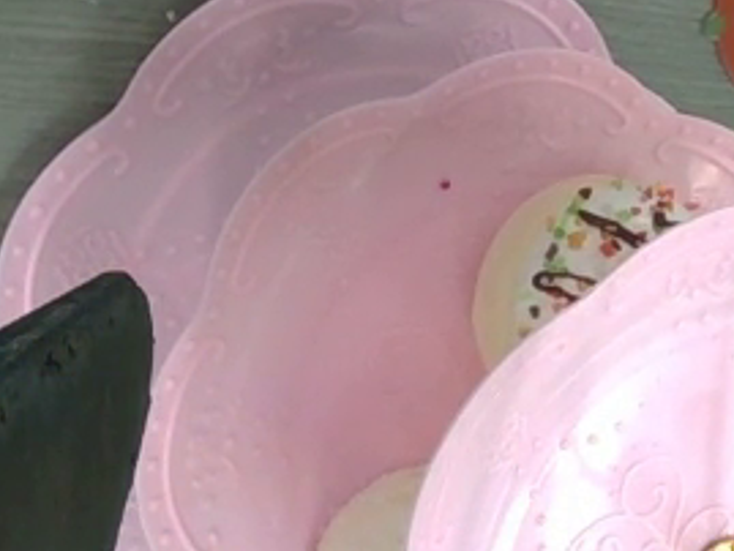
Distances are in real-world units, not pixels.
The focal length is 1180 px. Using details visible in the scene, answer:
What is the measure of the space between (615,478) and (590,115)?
0.12m

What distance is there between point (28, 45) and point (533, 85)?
0.529ft

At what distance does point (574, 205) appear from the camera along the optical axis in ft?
0.97

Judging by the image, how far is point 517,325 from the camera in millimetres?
295

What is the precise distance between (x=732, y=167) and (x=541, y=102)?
6.1 cm

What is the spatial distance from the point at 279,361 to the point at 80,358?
170 mm

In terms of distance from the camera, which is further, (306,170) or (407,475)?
(407,475)

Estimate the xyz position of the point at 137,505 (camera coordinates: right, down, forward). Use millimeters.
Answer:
(-51, 52, 280)

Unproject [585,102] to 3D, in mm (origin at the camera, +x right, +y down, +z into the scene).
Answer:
(58, -46, 306)

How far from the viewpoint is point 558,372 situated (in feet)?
0.66

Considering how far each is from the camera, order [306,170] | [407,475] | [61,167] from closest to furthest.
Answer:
[306,170] → [407,475] → [61,167]

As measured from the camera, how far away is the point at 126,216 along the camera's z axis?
378 mm

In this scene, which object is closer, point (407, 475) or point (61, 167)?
point (407, 475)

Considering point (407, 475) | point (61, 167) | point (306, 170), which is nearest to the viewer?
point (306, 170)

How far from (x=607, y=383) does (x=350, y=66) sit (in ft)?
0.68

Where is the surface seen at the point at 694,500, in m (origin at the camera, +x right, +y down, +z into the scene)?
(0.064, 0.044, 0.229)

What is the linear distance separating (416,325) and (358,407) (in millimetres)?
26

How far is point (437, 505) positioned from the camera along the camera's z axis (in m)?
0.20

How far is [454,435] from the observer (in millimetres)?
195

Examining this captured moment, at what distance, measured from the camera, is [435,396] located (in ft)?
1.04

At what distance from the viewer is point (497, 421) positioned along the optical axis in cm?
19.9

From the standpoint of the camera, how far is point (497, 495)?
0.671ft
